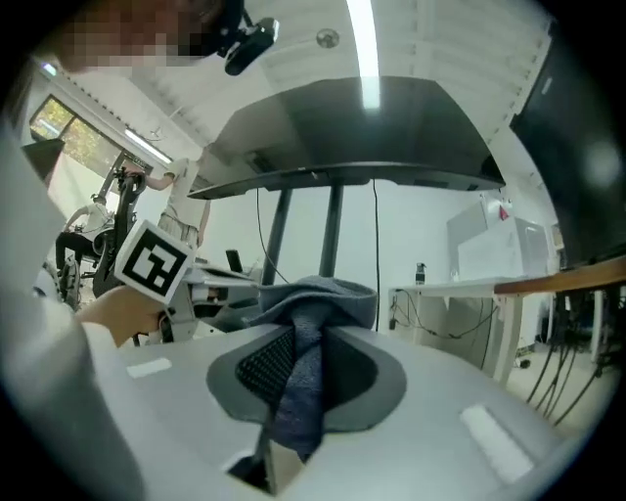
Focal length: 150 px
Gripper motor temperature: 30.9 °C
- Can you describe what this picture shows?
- A fisheye view of a bright workspace shows a dark bluish cloth on a pale surface, with a large dark screen behind it and people in the background.
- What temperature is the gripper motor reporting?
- 30.9 °C
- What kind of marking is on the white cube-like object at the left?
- A black and white square marker pattern
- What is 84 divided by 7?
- 12
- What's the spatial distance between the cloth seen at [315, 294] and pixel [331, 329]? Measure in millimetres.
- 26 mm
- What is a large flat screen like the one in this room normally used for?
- It is normally used for displaying pictures, video or information.
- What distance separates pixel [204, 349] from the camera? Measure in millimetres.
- 49 mm
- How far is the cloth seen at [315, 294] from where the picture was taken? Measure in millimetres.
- 96 mm
